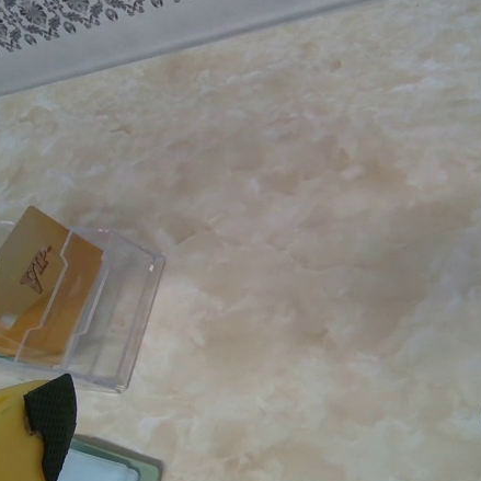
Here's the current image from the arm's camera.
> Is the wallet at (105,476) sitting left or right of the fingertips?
left
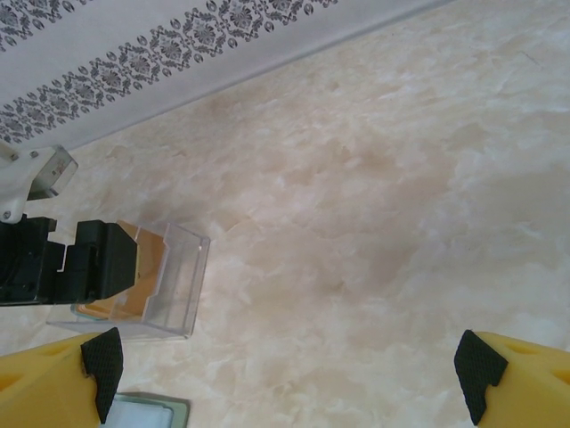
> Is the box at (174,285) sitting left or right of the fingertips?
left
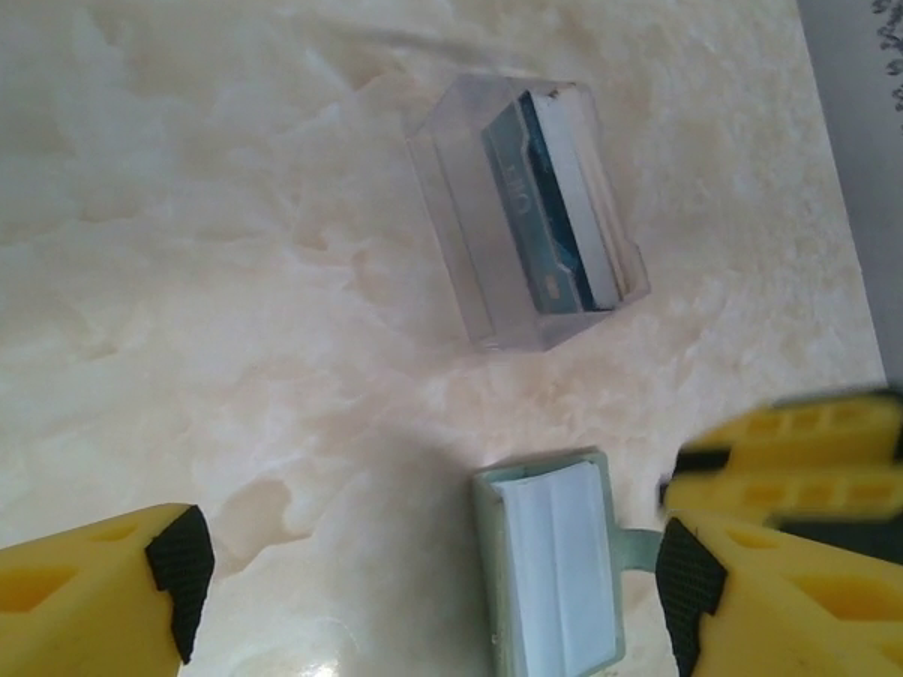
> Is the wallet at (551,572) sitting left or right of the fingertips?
right
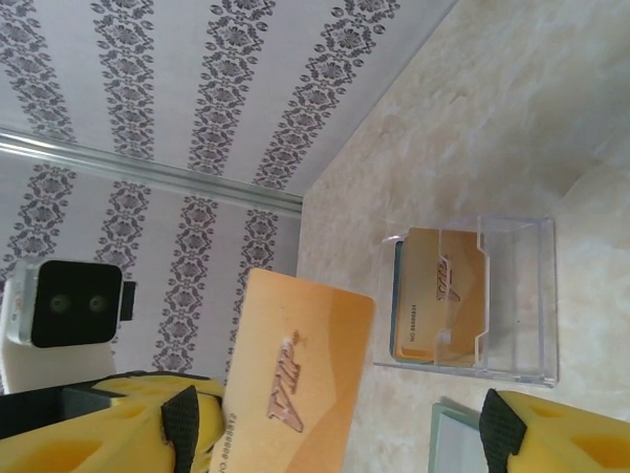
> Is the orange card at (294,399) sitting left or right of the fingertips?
left
